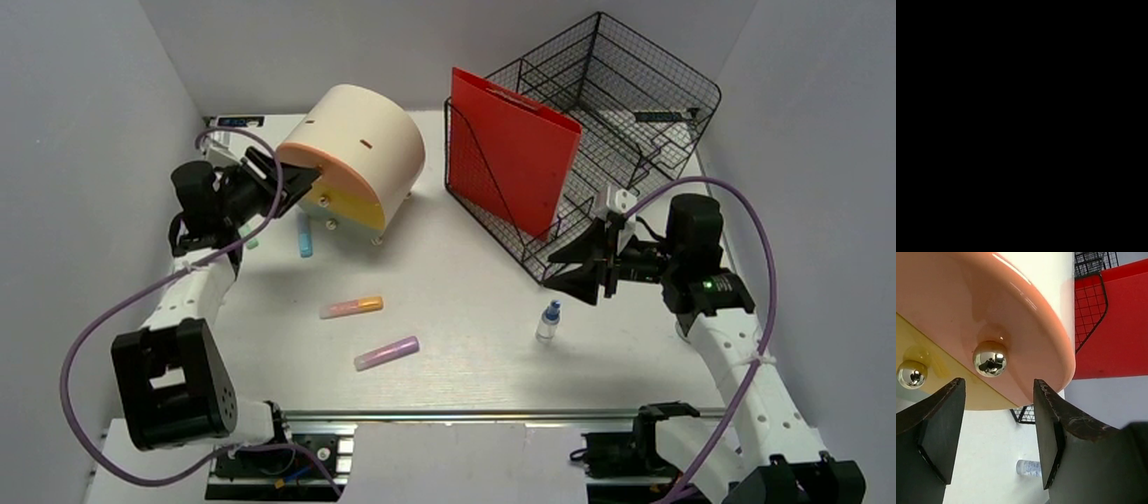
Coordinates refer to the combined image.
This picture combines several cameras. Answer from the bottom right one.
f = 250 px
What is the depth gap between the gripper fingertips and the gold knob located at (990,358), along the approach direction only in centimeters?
1.2 centimetres
